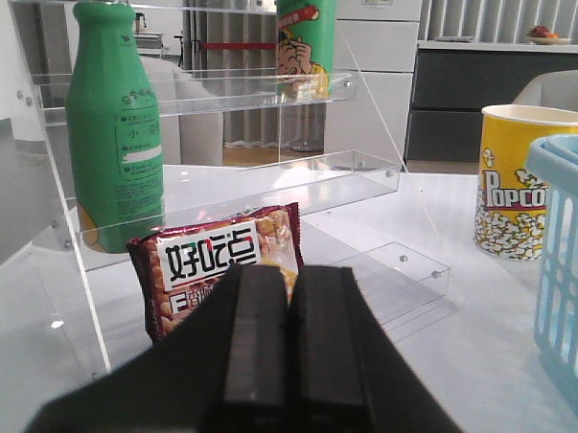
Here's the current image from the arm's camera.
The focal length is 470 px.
Q1. Along the viewing direction, how far away is the yellow popcorn cup seen at (x=520, y=186)?
A1. approximately 55.1 cm

Q2. i need the depth for pixel (x=41, y=303)
A2. approximately 48.1 cm

Q3. Say which is more distant from the camera: pixel (x=184, y=416) or the basket seen at (x=568, y=262).
A3. the basket seen at (x=568, y=262)

